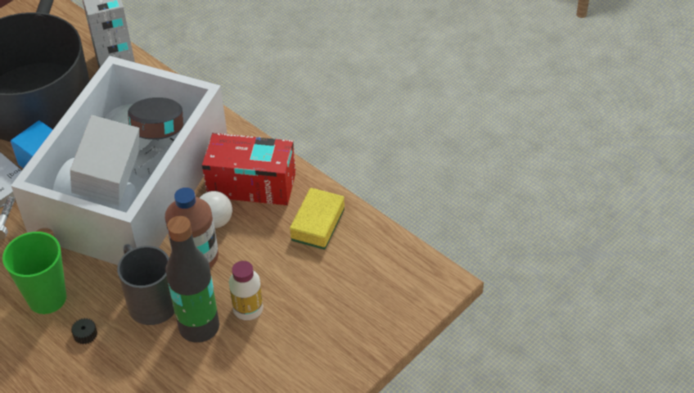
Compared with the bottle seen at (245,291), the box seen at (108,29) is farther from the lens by 0.3 m.
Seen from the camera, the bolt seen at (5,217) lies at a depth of 1.9 m.
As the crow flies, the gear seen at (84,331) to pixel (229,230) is 0.3 m.
